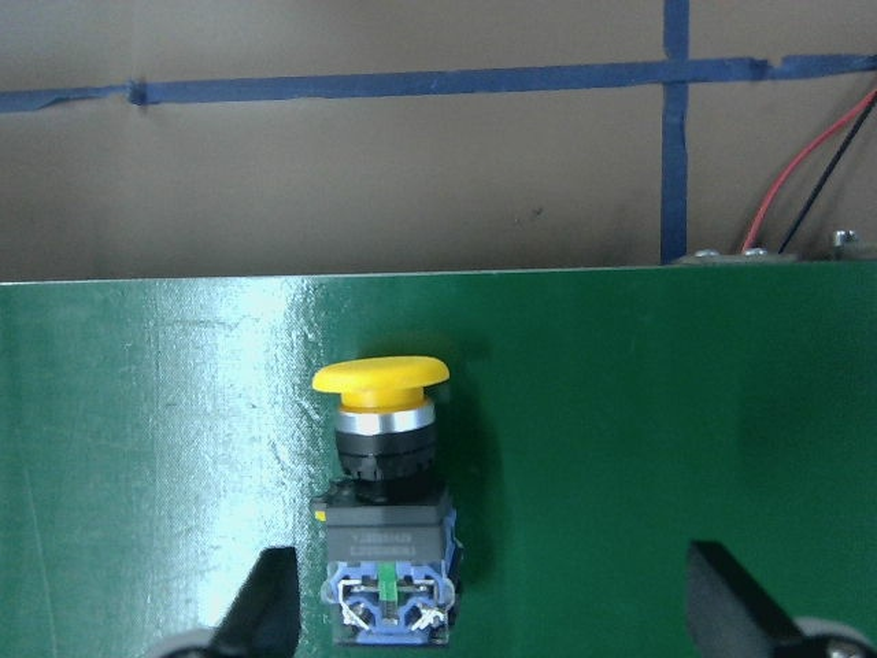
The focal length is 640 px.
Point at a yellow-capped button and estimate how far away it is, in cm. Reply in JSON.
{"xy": [388, 383], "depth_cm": 17.7}
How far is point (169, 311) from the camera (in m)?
0.213
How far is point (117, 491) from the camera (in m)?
0.216
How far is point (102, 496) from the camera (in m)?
0.216
